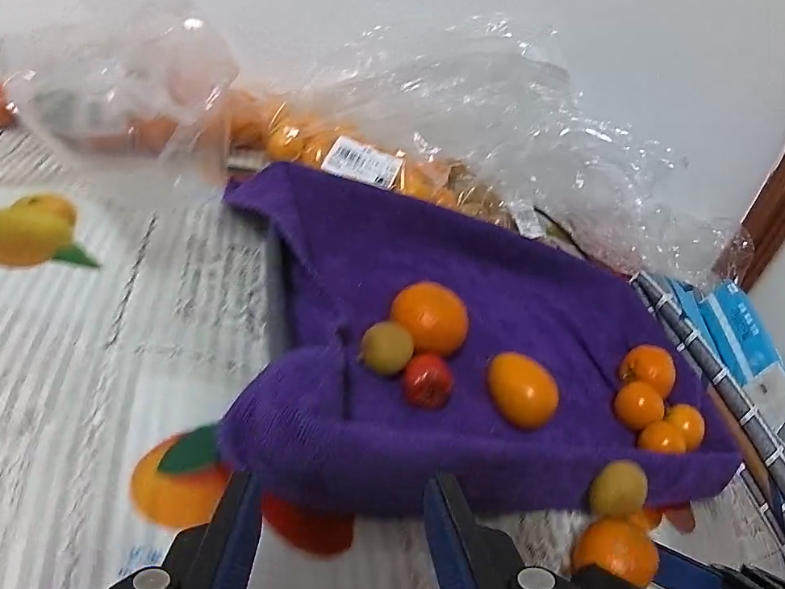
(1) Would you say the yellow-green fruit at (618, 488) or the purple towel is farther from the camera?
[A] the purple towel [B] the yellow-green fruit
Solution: B
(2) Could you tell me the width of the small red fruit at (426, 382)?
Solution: 0.024 metres.
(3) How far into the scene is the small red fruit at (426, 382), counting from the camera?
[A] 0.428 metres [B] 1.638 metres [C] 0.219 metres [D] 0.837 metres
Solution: C
